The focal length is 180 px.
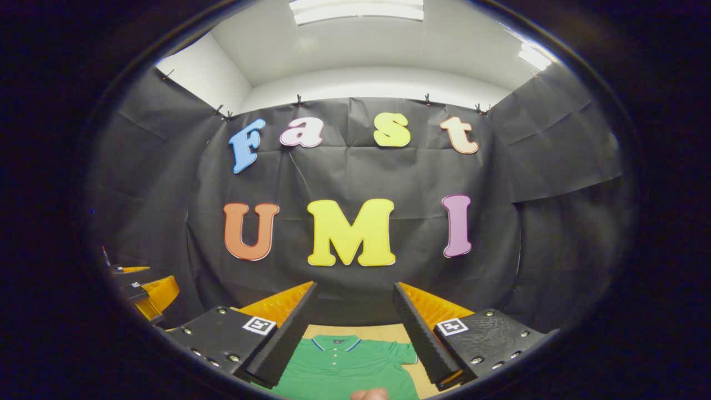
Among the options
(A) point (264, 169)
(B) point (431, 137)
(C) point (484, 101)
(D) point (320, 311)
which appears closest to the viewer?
(D) point (320, 311)

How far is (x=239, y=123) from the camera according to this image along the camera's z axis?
0.85 meters

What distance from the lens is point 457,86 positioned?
1447 mm

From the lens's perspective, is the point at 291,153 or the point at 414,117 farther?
the point at 414,117

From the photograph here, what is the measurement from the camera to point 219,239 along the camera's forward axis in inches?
26.55

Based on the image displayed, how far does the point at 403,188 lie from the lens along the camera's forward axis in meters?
0.78

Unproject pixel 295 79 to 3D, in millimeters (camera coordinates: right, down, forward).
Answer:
(-753, -1753, 1552)

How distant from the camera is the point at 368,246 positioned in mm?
702

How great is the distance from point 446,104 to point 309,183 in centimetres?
110.9

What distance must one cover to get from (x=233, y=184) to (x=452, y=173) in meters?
1.13

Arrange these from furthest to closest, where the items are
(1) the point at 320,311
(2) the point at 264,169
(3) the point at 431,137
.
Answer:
(3) the point at 431,137
(2) the point at 264,169
(1) the point at 320,311

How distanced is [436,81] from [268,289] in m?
2.68

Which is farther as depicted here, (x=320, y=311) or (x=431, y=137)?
(x=431, y=137)

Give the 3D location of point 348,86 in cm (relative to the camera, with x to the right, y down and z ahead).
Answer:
(-8.9, -141.2, 148.3)

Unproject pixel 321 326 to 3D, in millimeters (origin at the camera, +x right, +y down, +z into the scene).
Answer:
(-158, 624, 609)

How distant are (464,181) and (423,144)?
0.31 meters

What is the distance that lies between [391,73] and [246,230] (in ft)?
7.49

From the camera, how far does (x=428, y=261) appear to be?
0.68 meters

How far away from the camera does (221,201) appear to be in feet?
2.39

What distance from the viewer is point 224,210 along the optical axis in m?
0.72

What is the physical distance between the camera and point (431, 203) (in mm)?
751

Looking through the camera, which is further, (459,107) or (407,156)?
(459,107)

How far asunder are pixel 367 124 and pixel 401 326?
116.4 centimetres
